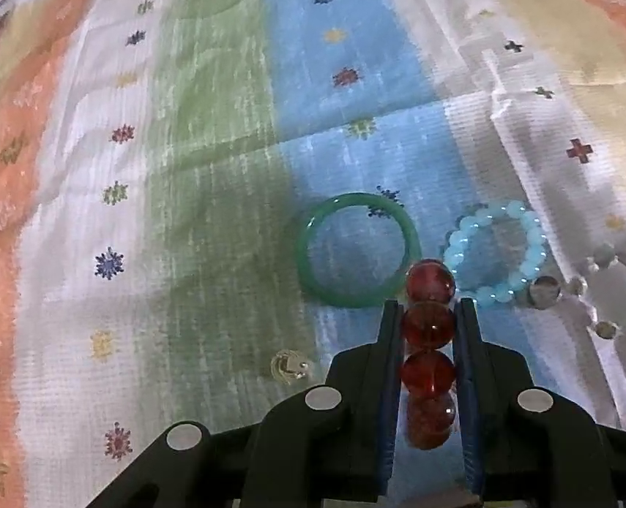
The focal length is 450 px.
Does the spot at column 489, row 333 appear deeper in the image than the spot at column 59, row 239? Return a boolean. false
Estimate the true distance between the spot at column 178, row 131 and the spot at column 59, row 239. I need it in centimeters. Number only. 12.3
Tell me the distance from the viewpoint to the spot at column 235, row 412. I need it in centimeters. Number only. 23.0
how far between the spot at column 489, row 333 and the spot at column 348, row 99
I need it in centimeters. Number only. 19.4
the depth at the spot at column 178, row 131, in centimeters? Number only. 32.8
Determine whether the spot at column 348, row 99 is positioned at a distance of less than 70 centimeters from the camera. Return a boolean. true
